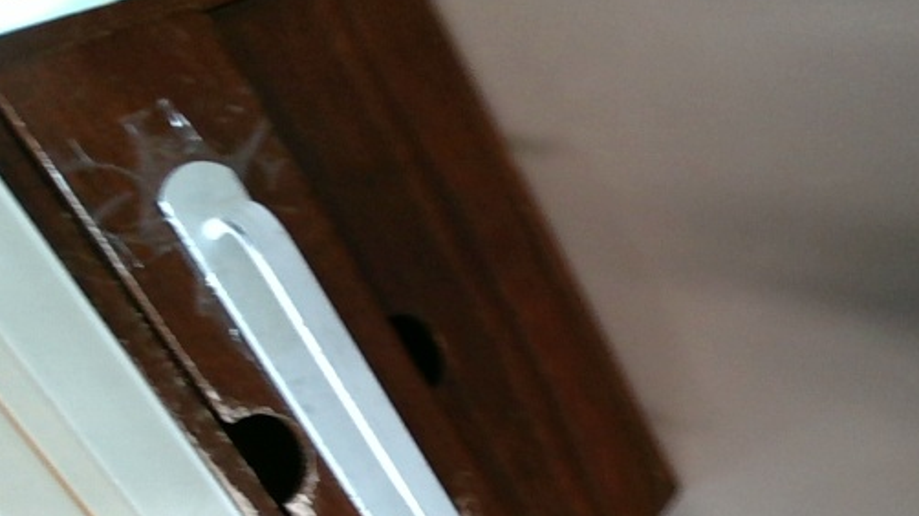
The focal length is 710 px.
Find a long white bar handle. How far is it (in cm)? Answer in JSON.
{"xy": [319, 377], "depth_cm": 27.7}
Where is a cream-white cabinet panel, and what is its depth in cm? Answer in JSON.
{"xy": [28, 397], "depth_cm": 26.5}
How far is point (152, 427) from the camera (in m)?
0.267
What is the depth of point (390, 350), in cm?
31.2
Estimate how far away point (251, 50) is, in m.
0.283
